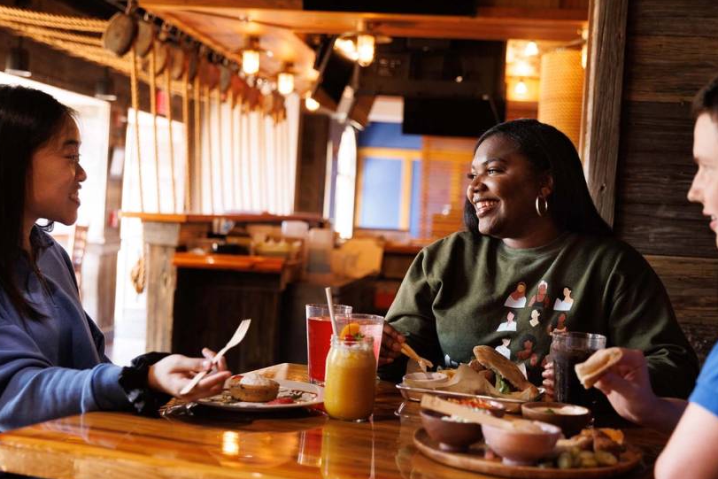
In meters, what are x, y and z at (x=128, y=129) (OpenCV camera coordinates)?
(-3.02, -1.44, 11.57)

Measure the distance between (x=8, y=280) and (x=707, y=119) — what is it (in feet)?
4.44

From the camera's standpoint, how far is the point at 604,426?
1.73 m

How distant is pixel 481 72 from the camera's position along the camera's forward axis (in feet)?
27.4

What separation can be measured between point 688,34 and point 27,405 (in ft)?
7.49

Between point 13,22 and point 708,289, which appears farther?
point 13,22

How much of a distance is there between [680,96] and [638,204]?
376mm

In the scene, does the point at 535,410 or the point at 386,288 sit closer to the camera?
the point at 535,410

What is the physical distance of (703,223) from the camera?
2810mm

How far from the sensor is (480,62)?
8.37m

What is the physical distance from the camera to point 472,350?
7.45 ft

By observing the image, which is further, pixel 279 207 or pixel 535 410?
pixel 279 207

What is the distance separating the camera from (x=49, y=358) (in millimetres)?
1877

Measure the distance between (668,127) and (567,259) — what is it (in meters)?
0.85

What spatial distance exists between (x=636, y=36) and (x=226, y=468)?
2158mm

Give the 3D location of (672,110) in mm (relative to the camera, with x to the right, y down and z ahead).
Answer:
(1021, -421, 2843)

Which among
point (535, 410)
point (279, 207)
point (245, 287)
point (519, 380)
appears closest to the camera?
point (535, 410)

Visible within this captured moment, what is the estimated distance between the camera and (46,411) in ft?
5.23

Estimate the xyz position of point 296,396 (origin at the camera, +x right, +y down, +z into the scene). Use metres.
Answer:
(-0.13, 0.32, 1.78)

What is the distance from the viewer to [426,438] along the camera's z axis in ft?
4.82

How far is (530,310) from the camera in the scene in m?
2.22

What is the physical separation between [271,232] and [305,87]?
5.55 meters

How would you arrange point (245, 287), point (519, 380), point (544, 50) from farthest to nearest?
1. point (544, 50)
2. point (245, 287)
3. point (519, 380)
